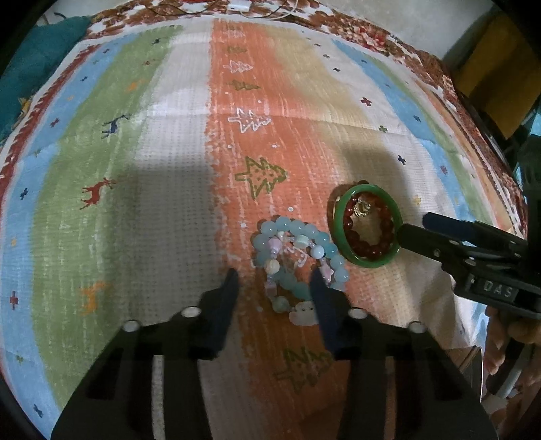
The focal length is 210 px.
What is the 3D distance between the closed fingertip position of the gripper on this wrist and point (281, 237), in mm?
31

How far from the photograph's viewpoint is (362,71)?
1.095 feet

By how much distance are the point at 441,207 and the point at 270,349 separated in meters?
0.28

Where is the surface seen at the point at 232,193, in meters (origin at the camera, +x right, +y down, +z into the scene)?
(-0.031, -0.023, 0.152)

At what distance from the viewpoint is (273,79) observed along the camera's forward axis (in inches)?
9.00

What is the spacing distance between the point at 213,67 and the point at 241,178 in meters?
0.19

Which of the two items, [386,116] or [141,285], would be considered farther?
[386,116]

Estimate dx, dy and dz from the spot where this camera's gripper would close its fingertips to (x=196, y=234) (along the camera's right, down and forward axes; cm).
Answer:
(-5.2, -2.8, 0.2)

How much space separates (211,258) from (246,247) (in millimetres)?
25

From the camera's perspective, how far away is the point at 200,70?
20.5 centimetres

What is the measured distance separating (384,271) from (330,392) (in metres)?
0.11

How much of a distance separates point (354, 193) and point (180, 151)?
15.1 cm

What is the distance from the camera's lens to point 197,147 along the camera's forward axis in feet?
0.52

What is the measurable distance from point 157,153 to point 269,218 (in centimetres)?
11.0

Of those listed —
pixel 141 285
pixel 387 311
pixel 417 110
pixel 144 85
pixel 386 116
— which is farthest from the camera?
pixel 417 110

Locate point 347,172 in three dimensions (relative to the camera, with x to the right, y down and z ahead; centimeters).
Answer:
(7.2, -5.1, 19.1)

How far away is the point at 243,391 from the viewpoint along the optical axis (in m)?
0.10

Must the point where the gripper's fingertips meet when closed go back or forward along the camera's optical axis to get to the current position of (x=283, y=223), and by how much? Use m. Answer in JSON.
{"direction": "forward", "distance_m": 0.020}

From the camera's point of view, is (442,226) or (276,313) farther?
(442,226)

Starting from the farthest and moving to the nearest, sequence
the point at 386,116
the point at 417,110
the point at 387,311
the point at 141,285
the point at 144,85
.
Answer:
the point at 417,110
the point at 386,116
the point at 144,85
the point at 387,311
the point at 141,285

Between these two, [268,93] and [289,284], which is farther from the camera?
[268,93]

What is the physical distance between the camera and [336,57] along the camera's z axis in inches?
13.04

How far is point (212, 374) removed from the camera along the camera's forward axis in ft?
0.33

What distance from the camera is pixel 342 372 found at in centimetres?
11.9

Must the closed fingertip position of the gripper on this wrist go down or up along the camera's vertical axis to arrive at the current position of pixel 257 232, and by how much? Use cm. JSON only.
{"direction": "up", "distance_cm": 2.9}

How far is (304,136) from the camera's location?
19.5cm

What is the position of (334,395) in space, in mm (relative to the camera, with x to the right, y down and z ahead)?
(45, 128, 111)
